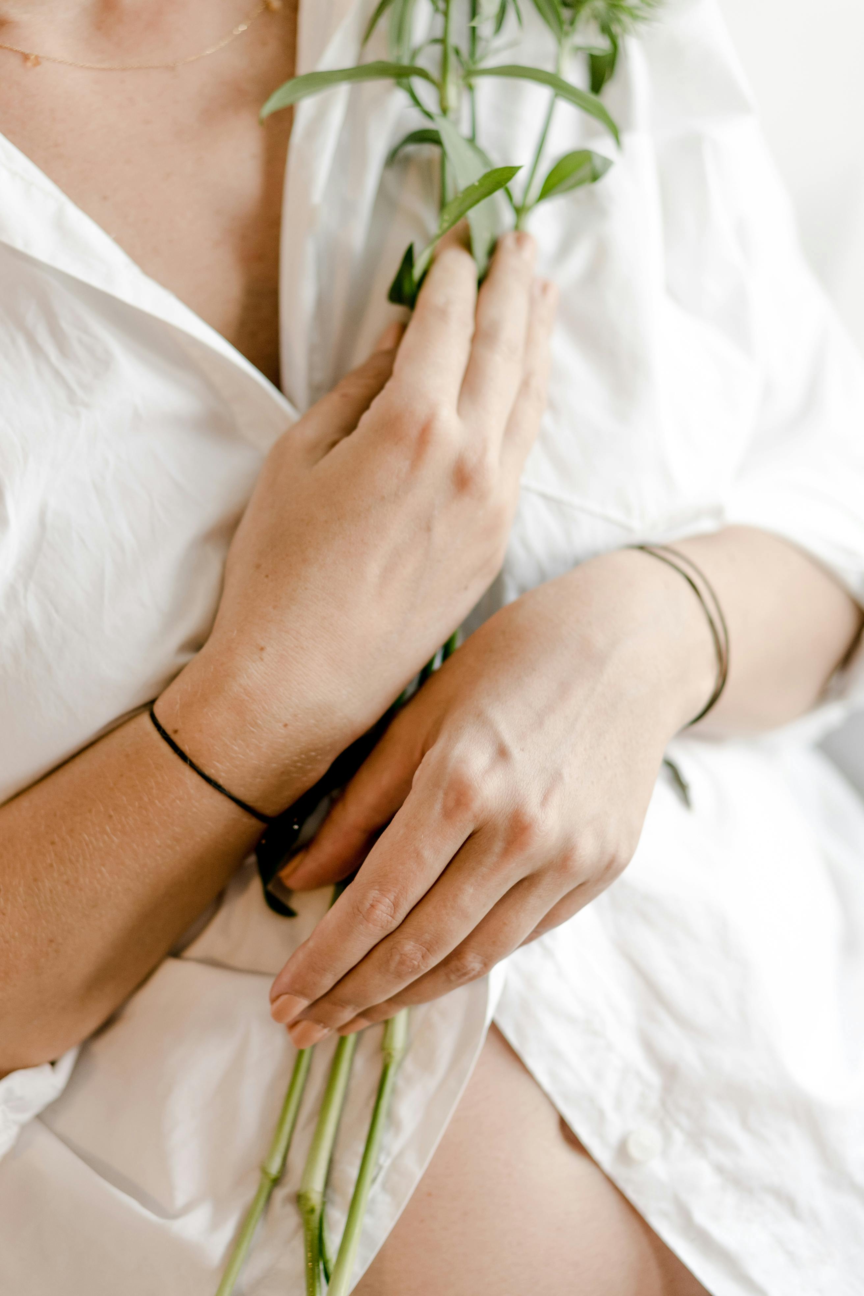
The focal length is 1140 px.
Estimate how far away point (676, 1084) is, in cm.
34.5
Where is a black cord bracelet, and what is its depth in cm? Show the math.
Location: (706, 608)
Opposite edges: (676, 550), (719, 699)
Span in the image = sqrt((719 - 676)^2 + (699 - 550)^2) = 155 px
True span ≈ 5.0 cm
Depth = focal length * true span / span in the image = 1140 * 5.0 / 155 = 36.8 cm
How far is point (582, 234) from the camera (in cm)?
38.9
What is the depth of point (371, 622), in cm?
31.9
